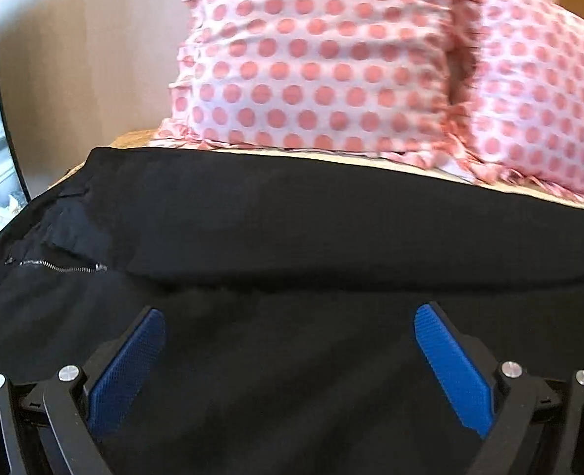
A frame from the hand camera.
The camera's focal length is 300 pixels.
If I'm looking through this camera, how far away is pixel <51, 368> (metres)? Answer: Its depth is about 0.138 m.
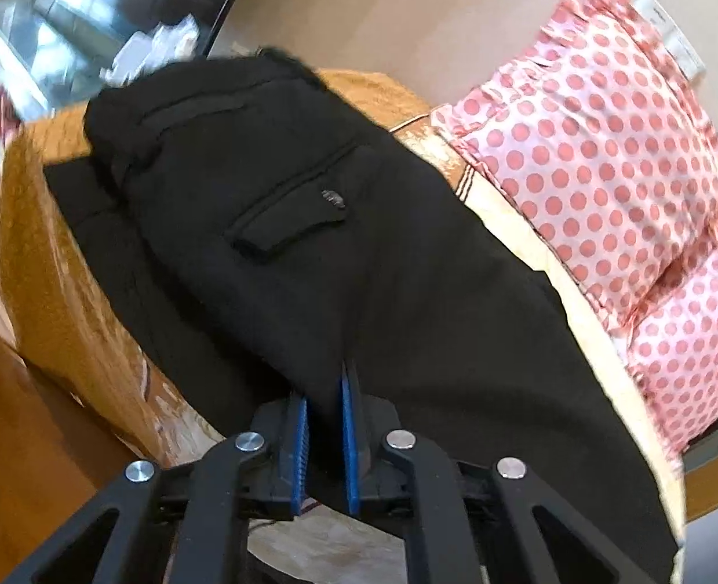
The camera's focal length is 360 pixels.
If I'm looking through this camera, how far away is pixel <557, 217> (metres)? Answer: Its depth is about 0.467 m.
